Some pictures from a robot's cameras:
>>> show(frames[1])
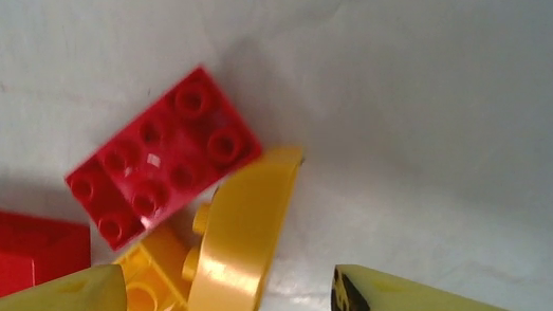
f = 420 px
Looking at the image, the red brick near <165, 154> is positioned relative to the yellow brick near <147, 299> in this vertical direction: up.
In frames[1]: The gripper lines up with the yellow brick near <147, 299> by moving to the left.
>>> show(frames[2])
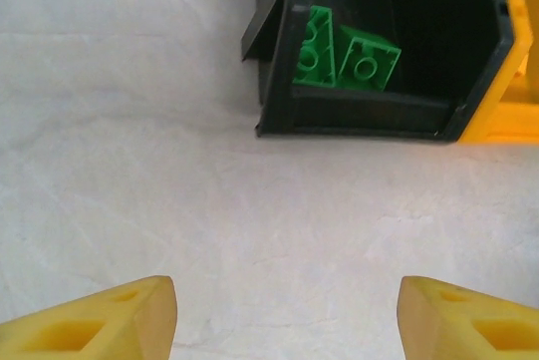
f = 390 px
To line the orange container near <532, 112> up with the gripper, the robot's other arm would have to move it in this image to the left.
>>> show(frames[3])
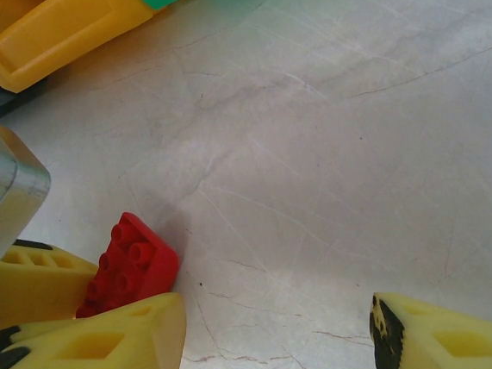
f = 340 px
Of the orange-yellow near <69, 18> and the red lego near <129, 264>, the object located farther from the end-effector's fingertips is the orange-yellow.
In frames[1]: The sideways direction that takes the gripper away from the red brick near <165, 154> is right.
